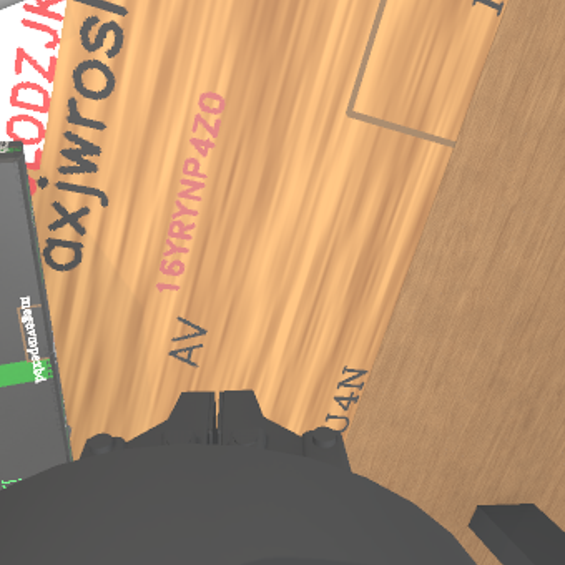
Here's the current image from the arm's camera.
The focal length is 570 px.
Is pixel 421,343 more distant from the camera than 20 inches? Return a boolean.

true

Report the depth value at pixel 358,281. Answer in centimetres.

19 centimetres

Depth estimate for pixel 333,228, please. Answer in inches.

7 inches

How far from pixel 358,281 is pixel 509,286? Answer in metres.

1.39 metres

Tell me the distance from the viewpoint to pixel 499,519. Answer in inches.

68 inches

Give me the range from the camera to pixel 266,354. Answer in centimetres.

19 centimetres

